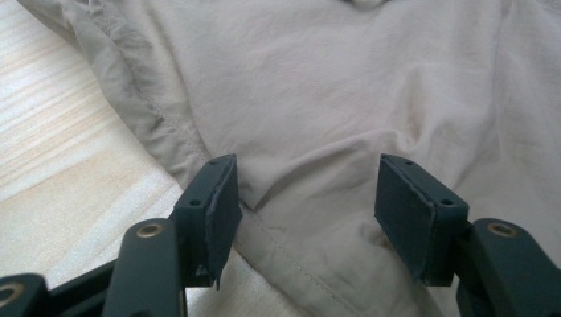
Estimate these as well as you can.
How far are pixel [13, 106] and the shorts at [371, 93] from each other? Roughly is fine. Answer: around 6 inches
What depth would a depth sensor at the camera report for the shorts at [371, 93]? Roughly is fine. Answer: around 5 inches
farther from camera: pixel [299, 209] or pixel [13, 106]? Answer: pixel [13, 106]
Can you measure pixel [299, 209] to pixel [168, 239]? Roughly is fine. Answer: around 2 inches
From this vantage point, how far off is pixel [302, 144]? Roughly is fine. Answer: around 4 inches
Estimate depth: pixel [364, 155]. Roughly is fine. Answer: around 4 inches
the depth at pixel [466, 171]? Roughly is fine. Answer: around 4 inches
